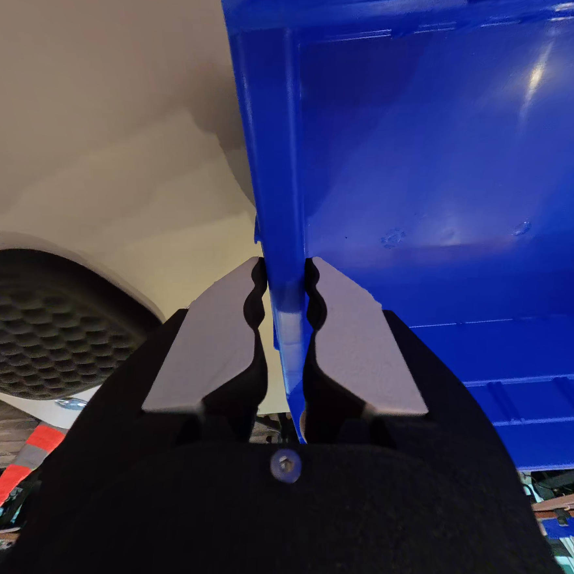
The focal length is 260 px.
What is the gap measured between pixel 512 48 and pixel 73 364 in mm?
322

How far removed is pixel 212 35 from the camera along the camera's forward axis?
0.095 m

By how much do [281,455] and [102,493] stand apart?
1.23 inches

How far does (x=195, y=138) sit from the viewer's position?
11.9 centimetres

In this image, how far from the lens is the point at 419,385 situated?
0.226 ft

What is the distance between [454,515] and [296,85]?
0.104 metres

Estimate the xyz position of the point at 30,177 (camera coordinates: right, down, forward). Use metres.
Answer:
(-0.125, -0.054, 0.127)

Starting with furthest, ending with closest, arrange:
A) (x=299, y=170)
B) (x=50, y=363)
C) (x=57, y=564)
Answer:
(x=50, y=363), (x=299, y=170), (x=57, y=564)

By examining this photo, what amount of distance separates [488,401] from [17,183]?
0.306m

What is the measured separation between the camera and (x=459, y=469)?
0.175 ft

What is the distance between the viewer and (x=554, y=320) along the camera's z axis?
214 millimetres

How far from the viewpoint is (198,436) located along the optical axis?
6.4cm

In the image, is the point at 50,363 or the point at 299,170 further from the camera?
the point at 50,363

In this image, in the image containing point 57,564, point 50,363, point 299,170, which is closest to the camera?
point 57,564

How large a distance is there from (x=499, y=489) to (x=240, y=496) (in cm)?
4.9

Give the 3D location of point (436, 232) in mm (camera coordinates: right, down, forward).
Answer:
(92, -34, 162)

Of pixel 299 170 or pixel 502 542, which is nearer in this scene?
pixel 502 542

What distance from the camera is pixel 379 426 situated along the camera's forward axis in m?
0.062

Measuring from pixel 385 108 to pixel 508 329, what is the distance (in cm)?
20.0

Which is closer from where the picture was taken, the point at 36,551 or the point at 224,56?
the point at 36,551

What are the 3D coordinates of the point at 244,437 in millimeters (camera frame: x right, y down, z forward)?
(-30, 105, 184)

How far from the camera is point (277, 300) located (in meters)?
0.127

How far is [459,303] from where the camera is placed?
20.3 cm
